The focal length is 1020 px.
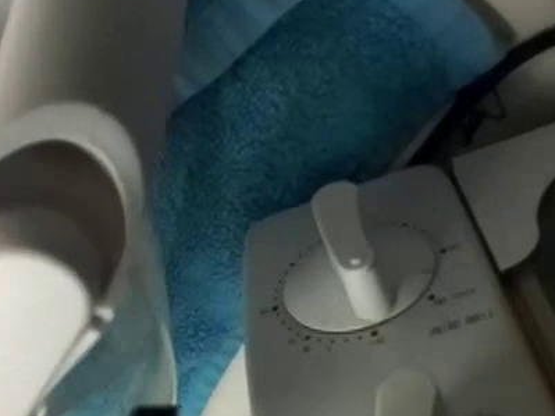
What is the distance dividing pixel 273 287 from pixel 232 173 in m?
0.047

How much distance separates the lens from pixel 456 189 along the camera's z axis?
28.0 cm

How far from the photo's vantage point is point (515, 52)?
0.992ft

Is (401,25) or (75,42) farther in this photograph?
(401,25)

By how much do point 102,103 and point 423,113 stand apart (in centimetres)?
16.8

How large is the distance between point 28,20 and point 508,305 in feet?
0.422

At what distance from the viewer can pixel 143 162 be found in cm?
15.9

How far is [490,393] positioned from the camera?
0.212 m

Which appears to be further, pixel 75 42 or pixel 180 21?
pixel 180 21

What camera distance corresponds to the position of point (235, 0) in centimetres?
26.5

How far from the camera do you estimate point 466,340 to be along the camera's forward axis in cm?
22.6

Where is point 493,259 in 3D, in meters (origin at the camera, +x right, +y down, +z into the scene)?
(0.053, 0.013, 0.252)

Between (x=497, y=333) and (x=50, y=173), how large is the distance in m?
0.115

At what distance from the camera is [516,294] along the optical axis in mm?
241

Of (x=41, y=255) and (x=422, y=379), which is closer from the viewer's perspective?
(x=41, y=255)

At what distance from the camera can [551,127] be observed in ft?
0.946

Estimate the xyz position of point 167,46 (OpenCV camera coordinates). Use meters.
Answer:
(-0.019, -0.027, 0.176)
